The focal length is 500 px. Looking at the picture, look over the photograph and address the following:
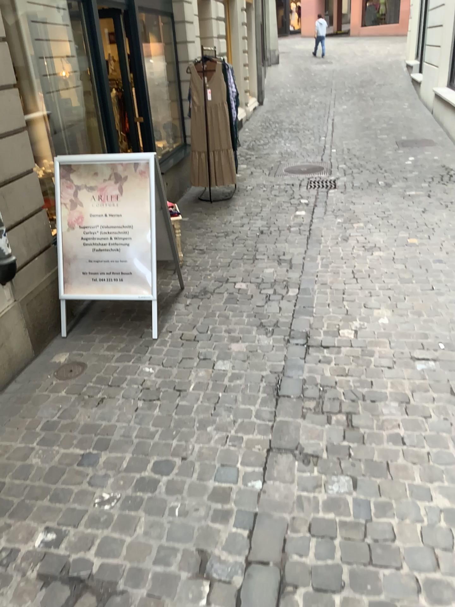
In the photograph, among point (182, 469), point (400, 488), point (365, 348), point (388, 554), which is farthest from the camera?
point (365, 348)

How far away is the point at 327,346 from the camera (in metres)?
3.02

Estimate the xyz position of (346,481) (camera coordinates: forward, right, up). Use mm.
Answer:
(2033, 483, -744)

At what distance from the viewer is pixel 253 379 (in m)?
2.75

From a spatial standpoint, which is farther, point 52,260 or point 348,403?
point 52,260

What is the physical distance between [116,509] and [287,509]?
662 mm

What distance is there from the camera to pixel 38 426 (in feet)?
8.09

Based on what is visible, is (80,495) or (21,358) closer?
(80,495)

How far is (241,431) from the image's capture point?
92.5 inches

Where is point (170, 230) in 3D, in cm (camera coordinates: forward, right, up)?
(385, -43, 51)

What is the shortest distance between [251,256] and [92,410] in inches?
89.7

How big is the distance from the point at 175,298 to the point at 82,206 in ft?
3.15

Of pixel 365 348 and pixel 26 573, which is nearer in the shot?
pixel 26 573

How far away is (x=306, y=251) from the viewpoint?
4.44 metres

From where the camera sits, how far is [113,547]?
181cm

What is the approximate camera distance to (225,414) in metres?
2.47

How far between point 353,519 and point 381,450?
0.41 m

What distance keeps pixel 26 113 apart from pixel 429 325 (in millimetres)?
2750

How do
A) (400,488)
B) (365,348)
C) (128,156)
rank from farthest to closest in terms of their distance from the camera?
1. (128,156)
2. (365,348)
3. (400,488)

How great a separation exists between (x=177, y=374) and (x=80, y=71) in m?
2.99

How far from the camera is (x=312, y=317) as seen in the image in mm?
3359

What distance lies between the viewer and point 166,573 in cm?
172

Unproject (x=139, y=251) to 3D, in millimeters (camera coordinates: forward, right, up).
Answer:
(3189, -549, 288)
